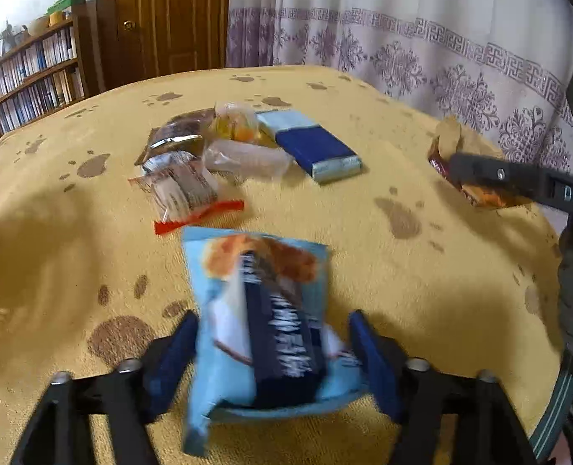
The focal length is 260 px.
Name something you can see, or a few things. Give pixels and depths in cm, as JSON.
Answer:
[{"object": "light-blue crinkly snack packet", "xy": [262, 309], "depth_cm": 8.6}, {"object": "yellow paw-print worktop", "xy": [359, 233], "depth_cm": 17.4}]

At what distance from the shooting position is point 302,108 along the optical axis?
32.4 centimetres

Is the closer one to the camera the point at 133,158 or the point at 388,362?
the point at 388,362

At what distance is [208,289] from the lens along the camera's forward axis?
101 mm

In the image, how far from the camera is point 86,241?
5.48 inches

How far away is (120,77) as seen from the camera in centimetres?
113.5

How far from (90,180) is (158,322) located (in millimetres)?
163

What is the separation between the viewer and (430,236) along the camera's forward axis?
7.20 inches

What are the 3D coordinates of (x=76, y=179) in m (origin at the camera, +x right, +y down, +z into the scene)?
(-0.198, -0.055, 0.181)

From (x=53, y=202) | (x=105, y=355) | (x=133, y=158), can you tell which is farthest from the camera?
(x=133, y=158)

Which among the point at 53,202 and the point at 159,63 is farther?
the point at 159,63

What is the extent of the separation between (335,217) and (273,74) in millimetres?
411

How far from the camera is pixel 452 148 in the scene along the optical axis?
0.465 feet

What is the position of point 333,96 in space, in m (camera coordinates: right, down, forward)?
(0.080, -0.227, 0.385)

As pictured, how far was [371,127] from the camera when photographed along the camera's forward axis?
12.20 inches

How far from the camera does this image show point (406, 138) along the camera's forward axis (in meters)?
0.309

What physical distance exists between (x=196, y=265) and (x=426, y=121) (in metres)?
0.458

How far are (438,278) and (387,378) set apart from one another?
0.114 m
